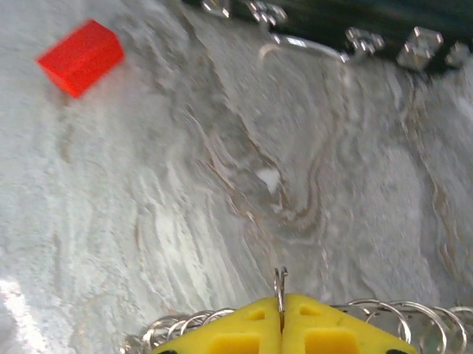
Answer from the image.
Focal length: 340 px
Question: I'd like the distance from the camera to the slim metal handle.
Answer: 30.9cm

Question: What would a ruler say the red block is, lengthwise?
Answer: 6.4cm

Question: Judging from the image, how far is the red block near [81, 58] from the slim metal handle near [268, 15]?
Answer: 16.4cm

